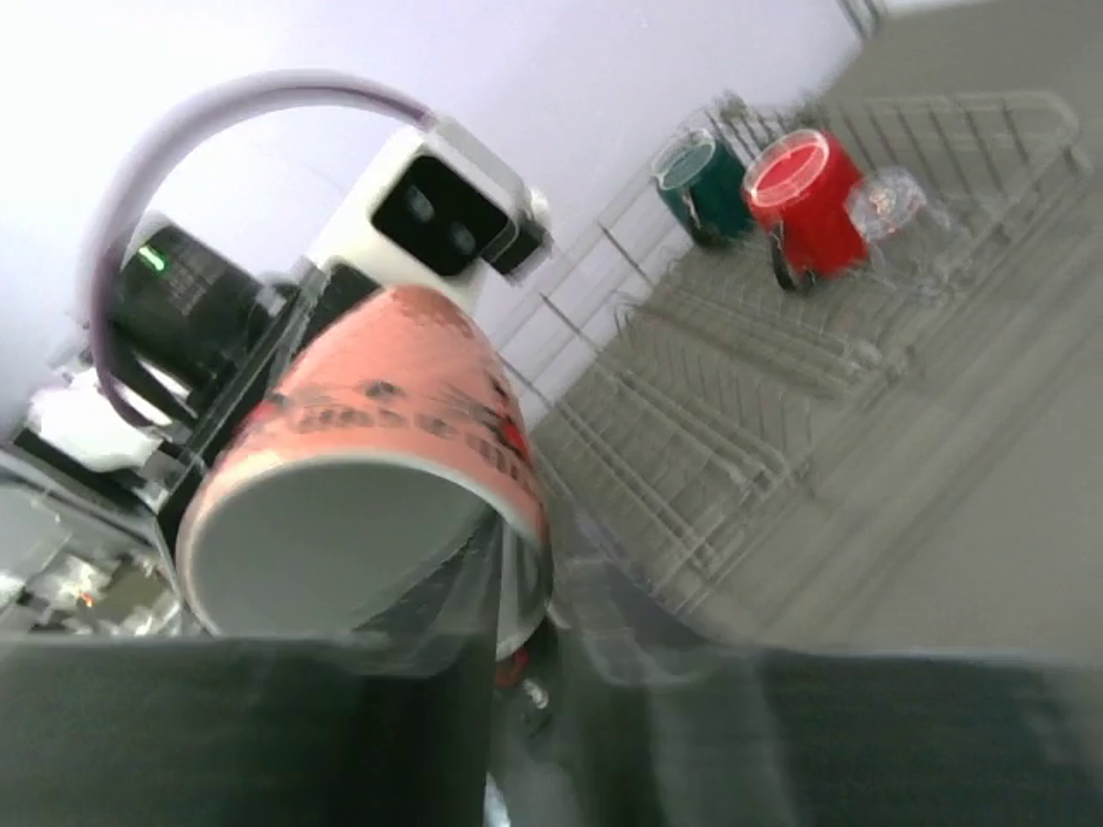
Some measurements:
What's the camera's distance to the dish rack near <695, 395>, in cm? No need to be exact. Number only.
62
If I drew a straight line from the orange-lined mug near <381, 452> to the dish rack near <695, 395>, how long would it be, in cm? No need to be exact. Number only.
53
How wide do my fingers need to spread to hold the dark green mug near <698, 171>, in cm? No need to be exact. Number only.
8
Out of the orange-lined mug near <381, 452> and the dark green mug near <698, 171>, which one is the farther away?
dark green mug
